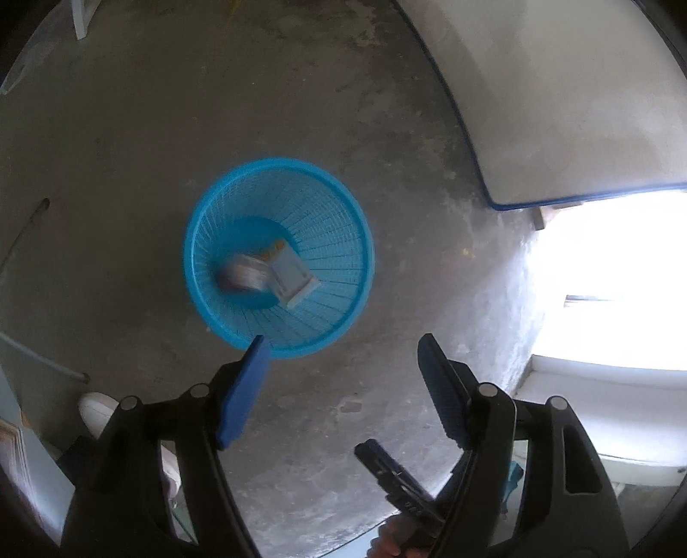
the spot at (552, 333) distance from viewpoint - 1565mm.
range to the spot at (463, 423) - 67mm.
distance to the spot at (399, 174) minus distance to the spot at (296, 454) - 165mm.
